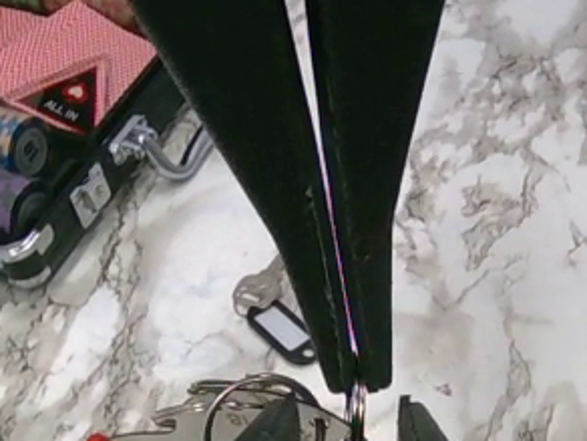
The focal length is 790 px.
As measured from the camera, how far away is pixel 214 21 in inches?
3.89

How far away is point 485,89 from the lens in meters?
0.538

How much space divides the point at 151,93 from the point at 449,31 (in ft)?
0.745

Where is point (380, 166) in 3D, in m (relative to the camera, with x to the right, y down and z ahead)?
(0.013, -0.008, 0.116)

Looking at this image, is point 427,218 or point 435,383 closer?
point 435,383

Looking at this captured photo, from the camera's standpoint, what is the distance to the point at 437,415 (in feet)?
1.208

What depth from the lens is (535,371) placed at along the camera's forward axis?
0.382 meters

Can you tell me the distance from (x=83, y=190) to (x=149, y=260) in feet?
0.165

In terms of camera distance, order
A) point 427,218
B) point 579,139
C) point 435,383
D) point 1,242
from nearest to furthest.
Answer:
1. point 435,383
2. point 1,242
3. point 427,218
4. point 579,139

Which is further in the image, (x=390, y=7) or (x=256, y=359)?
(x=256, y=359)

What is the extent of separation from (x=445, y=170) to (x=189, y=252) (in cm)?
16.3

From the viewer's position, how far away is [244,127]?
0.361 feet

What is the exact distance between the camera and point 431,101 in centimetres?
53.1

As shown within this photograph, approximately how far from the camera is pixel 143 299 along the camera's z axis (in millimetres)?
428

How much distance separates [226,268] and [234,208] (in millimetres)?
46

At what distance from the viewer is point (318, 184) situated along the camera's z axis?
119mm

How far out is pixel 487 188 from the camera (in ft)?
1.553

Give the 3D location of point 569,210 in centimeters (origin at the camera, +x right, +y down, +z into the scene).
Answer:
(16.4, -0.6, 45.8)

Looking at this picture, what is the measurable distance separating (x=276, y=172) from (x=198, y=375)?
0.959 ft

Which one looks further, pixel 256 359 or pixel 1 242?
pixel 1 242

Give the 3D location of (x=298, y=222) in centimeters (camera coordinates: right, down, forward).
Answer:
(0.1, 0.0, 12.1)

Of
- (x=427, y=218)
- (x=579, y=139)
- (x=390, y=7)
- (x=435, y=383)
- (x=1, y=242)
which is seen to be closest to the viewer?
(x=390, y=7)
